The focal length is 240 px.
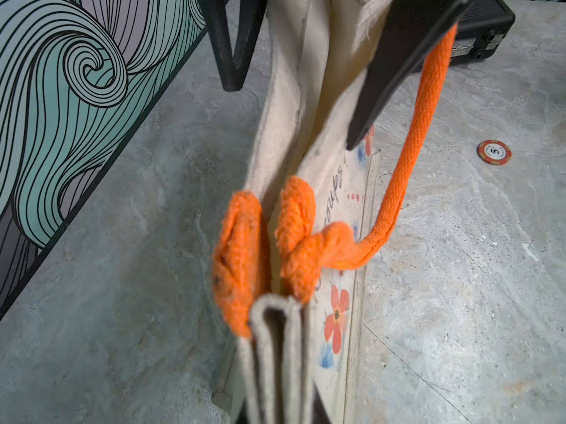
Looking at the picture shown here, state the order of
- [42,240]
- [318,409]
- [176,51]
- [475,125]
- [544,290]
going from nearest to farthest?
[318,409] < [544,290] < [475,125] < [42,240] < [176,51]

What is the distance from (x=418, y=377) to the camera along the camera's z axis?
9.70 inches

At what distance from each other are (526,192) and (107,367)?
1.872ft

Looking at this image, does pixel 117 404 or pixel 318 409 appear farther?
pixel 117 404

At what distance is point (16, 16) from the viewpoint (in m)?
0.309

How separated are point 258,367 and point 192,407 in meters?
0.280

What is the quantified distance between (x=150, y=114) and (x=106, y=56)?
0.338ft

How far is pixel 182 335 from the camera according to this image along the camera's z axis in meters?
0.294

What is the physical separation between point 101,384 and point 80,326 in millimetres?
80

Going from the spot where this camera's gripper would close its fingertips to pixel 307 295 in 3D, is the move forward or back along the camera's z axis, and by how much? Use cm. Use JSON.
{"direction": "back", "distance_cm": 3.1}

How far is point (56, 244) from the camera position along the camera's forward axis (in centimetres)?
37.1

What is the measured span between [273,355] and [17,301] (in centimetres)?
48.5

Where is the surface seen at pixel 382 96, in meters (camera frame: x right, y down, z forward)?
(0.038, -0.041, 0.090)

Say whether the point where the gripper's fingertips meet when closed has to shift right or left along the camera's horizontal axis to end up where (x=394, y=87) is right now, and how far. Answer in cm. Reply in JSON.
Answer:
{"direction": "right", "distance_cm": 4.2}

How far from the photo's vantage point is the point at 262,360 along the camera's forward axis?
2.35 inches

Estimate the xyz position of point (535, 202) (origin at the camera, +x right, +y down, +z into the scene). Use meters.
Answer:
(0.320, -0.011, 0.301)

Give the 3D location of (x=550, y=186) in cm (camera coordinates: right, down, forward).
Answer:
(34.5, -3.2, 30.7)

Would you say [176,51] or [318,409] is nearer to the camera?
[318,409]

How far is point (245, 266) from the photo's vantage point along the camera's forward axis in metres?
0.065

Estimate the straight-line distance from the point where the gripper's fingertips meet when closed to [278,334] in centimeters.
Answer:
3.7

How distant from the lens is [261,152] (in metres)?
0.088

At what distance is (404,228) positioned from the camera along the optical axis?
309mm

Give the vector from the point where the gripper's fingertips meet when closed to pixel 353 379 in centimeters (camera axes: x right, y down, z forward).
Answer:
(7.4, 11.3, 15.2)

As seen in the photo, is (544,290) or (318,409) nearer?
(318,409)

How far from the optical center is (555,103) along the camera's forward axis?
0.356 meters

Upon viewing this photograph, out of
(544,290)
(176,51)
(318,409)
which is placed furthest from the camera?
(176,51)

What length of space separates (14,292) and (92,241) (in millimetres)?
139
